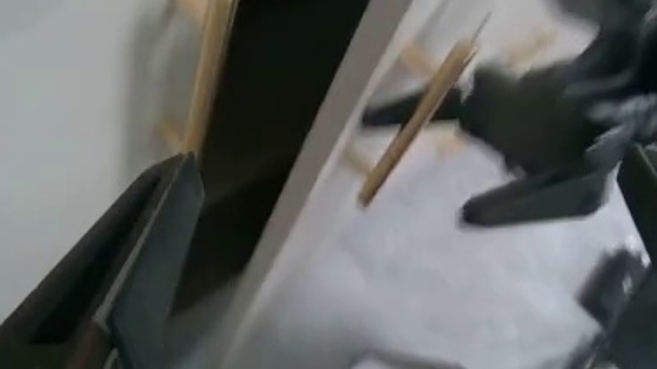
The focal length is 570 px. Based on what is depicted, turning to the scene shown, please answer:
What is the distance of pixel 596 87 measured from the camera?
29.8cm

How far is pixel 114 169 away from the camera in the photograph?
349 millimetres

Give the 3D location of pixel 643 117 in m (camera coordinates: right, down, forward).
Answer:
(0.170, -0.036, 0.293)

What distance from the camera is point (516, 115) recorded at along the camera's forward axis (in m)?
0.324

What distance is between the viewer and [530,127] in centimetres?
31.9

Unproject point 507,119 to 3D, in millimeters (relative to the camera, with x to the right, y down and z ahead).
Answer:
(106, -39, 329)

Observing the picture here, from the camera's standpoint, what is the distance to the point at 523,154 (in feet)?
1.059

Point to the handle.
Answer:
(417, 117)

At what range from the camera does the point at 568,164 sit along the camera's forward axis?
30.3 cm

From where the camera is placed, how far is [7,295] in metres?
0.370

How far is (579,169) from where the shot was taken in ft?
0.984
